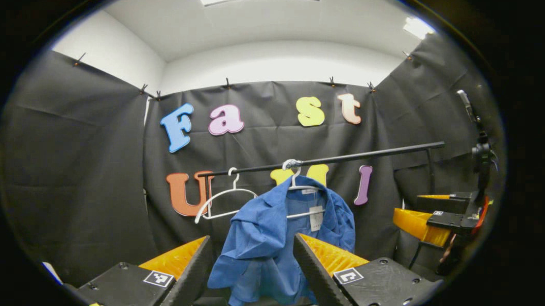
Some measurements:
- is the camera less than 100 cm away from the spot at (265, 191)
- yes
- What's the straight distance from the spot at (275, 137) over to the spot at (329, 211)?
- roughly 59.3 cm
- what is distance of the spot at (380, 126) to the camera
- roughly 95.3 cm
